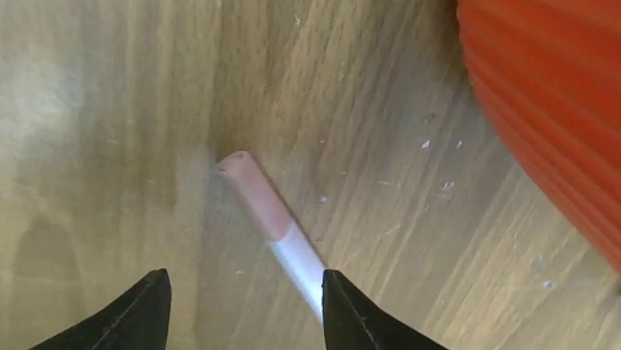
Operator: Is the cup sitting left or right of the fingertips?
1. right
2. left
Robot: 1
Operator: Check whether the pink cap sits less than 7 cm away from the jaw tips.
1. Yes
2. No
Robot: 1
